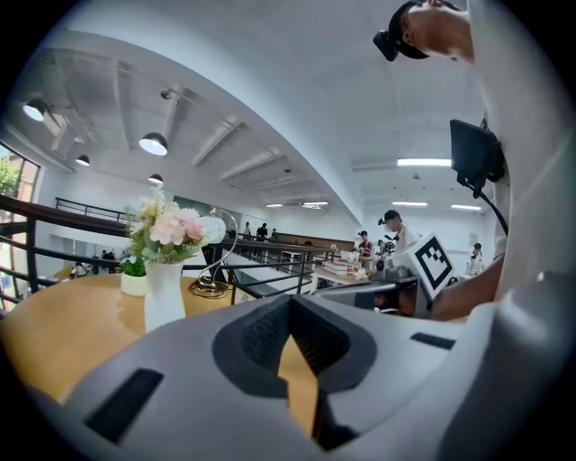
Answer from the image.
The z-distance from the camera to the spot at pixel [271, 254] is 4.1 metres.
The z-distance from the camera to the spot at pixel [407, 181] is 3.3 metres.
The z-distance from the camera to the spot at pixel [284, 216] is 6.3 metres.
The z-distance from the camera to the spot at pixel [285, 323] is 0.1 metres.
The z-distance from the camera to the spot at pixel [366, 185] is 4.1 metres.
The z-distance from the camera to the spot at pixel [273, 230] is 6.2 metres.
